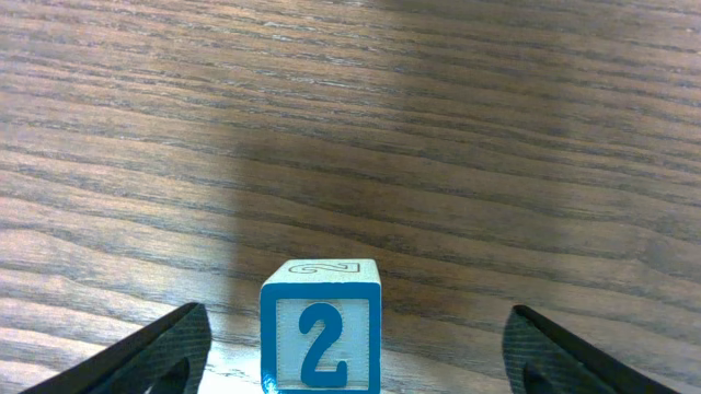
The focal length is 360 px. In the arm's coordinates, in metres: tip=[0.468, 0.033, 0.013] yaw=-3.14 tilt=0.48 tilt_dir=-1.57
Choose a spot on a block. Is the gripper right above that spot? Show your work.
Block: pixel (320, 293)
Spot straight below the gripper: (349, 323)
Offset right in the image ≈ -0.007 m
Offset up in the image ≈ 0.011 m
Image right, in the arm's axes = (cos(yaw), sin(yaw)) = (cos(-3.14), sin(-3.14)) = (-1.000, -0.002)
Image up, in the arm's axes = (-sin(yaw), cos(yaw)) = (0.002, -1.000)
Move = offset right × image right + offset up × image up = -0.007 × (-1.000, -0.002) + 0.011 × (0.002, -1.000) = (0.007, -0.011) m
New position = tip + move = (0.468, 0.033) + (0.007, -0.011) = (0.475, 0.022) m
Distance to move = √(0.007² + (-0.011)²) = 0.013 m
Lined up (within 0.02 m)? 0.013 < 0.02, so yes
